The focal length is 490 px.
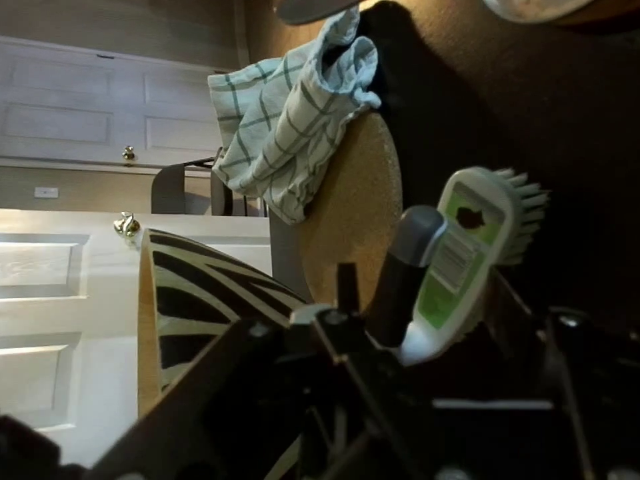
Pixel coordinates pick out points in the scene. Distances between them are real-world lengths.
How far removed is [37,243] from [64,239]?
59mm

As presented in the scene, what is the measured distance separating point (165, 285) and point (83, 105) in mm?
3320

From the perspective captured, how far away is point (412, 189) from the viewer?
1.025 feet

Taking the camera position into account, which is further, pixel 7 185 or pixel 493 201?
pixel 7 185

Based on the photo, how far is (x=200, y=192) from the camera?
3171mm

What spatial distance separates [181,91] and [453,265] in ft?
12.031

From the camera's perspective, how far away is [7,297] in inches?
42.82

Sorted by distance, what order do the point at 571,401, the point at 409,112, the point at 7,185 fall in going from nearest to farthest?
1. the point at 571,401
2. the point at 409,112
3. the point at 7,185

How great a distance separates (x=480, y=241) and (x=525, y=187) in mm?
29

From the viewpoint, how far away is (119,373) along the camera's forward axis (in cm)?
105.9

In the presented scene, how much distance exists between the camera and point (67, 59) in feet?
10.816

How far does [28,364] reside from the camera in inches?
39.50

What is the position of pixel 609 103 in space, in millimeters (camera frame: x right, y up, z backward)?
(111, 52, -185)

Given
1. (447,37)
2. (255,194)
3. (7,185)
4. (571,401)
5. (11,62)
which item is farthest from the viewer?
(11,62)

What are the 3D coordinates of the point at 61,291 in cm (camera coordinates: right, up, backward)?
(-59.3, -11.7, -113.8)

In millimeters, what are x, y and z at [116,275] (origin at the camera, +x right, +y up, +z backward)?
(-499, -86, -1213)

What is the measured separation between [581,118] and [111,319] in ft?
3.690

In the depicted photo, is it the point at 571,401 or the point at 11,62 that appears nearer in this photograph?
the point at 571,401

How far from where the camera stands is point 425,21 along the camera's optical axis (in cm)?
29.9

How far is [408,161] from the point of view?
31.7cm

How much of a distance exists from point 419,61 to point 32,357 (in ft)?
3.364

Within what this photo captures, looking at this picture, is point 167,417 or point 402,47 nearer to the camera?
point 167,417

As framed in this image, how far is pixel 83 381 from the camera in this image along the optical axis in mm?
1019
